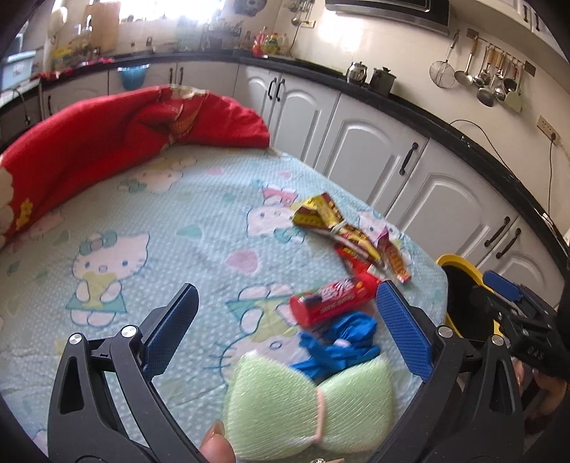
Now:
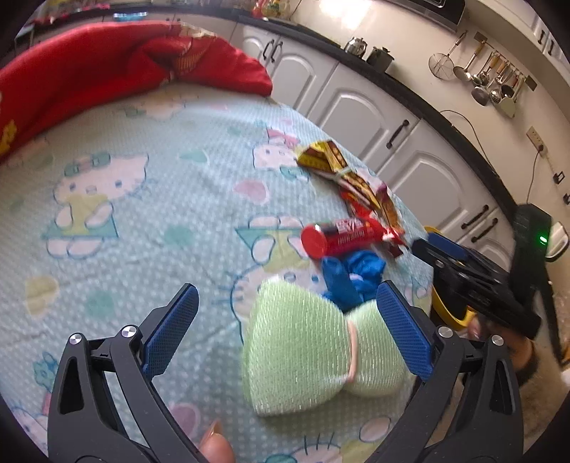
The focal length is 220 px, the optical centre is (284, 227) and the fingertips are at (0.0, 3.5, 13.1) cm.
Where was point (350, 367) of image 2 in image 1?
[316, 430]
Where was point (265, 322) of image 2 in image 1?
[239, 390]
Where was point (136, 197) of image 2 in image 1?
[140, 276]
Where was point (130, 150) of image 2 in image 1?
[134, 229]
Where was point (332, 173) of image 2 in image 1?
[327, 229]
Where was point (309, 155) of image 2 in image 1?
[303, 213]
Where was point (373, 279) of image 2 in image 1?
[359, 343]
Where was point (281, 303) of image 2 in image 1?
[253, 376]
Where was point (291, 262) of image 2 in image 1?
[279, 330]
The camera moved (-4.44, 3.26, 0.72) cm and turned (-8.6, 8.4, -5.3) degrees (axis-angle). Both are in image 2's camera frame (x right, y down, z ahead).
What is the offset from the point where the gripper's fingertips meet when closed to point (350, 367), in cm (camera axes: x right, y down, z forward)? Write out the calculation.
Match in image 1: (316, 430)
Lens distortion: too large to triangulate
Estimated depth ~ 10.5 cm
Right of the camera ~ 3.8 cm
Down from the camera ~ 8.2 cm
Offset = (right, down, depth) - fingertips = (3.8, 8.2, 10.5) - (0.0, 3.5, 13.1) = (3.8, 4.7, -2.6) cm
If I closed now, would that point be between the fingertips? no
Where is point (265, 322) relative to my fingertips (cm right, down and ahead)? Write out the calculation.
Match in image 1: (239, 390)
Lens distortion: too large to triangulate
Estimated depth ~ 11.1 cm
Right of the camera ~ -1.0 cm
Down from the camera ~ 5.2 cm
Offset = (right, down, depth) - fingertips = (-1.0, 5.2, 11.1) - (0.0, 3.5, 13.1) = (-1.0, 1.7, -2.0) cm
If I closed now, would that point be between the fingertips? maybe
